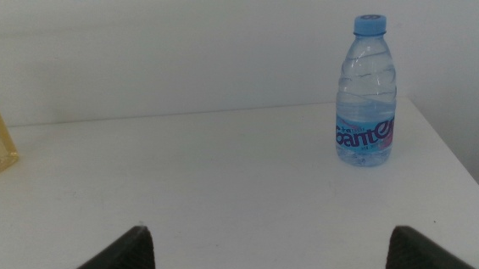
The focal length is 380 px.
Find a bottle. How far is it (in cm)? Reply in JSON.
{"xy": [367, 88], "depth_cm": 40.5}
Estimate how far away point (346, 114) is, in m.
0.428
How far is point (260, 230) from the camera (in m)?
0.379
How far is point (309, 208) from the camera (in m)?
0.402
